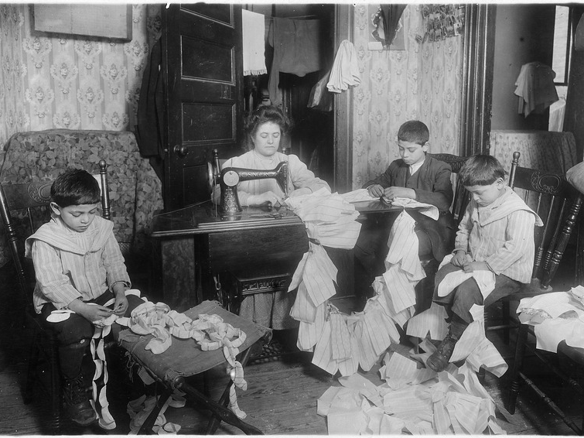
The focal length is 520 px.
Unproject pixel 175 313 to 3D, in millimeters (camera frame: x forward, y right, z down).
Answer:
(2136, -476, 383)

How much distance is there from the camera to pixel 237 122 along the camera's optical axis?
14.2ft

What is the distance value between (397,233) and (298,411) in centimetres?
96

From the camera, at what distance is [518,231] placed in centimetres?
240

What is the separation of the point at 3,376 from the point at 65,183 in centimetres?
134

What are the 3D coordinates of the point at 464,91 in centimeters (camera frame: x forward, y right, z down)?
(380, 125, -93)

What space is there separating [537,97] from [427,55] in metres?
1.34

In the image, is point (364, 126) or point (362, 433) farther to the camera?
point (364, 126)

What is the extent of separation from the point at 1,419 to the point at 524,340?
2376mm

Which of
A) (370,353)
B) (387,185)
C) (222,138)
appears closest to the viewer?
(370,353)

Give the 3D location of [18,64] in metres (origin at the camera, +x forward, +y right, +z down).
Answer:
(4.16, -2.17, -1.22)

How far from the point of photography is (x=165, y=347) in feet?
6.52

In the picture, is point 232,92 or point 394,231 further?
point 232,92

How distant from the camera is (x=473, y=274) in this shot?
2383mm

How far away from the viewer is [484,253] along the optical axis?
2558mm

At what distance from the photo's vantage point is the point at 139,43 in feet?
15.2

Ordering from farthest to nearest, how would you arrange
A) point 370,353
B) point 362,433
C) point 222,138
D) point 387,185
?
point 222,138 > point 387,185 > point 370,353 > point 362,433

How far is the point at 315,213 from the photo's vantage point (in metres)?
2.49

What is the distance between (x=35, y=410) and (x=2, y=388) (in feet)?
1.06

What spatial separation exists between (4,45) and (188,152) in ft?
4.86

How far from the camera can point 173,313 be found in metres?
2.14

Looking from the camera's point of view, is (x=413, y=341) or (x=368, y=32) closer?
(x=413, y=341)

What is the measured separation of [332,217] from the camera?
97.9 inches
